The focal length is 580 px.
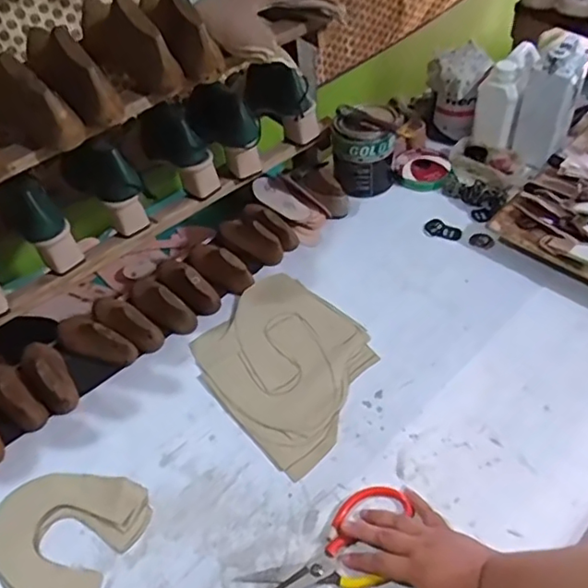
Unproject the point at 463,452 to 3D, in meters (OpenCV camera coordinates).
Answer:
(0.210, 0.196, 0.721)

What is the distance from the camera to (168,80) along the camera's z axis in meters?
0.715

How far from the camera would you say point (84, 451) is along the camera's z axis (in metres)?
0.766

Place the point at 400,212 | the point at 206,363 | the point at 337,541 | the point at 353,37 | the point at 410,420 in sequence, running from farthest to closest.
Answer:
the point at 353,37, the point at 400,212, the point at 206,363, the point at 410,420, the point at 337,541

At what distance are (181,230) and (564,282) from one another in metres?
0.739

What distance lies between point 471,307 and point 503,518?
29.4cm

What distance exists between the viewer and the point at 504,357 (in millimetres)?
784

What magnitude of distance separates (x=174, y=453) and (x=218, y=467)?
6.4 centimetres

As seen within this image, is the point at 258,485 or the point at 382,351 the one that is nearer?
the point at 258,485

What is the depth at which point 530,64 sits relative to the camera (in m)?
0.976

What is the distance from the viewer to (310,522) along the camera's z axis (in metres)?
0.680

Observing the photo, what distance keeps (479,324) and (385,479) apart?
0.858ft

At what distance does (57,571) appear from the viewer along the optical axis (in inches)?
26.19

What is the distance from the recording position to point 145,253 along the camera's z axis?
1174 mm

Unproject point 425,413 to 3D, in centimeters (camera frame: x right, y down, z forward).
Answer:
(17.0, 15.4, 75.6)

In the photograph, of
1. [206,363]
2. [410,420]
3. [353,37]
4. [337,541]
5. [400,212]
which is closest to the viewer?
[337,541]

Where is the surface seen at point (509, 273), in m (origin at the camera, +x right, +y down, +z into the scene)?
(0.331, -0.031, 0.894)

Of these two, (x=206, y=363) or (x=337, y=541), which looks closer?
(x=337, y=541)

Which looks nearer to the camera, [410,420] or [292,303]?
[410,420]

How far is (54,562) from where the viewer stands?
0.671 metres

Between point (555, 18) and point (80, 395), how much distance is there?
3.776ft

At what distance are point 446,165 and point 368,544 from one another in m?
0.677

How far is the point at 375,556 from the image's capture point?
0.623 m
